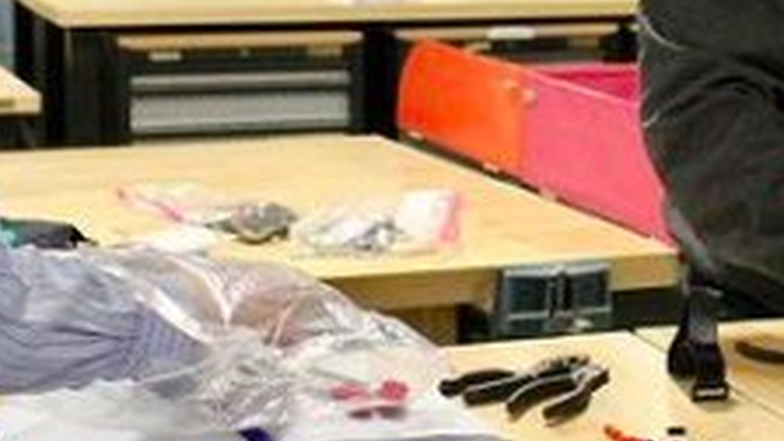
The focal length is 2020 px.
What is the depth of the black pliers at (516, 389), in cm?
181.2
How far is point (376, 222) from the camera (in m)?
2.992
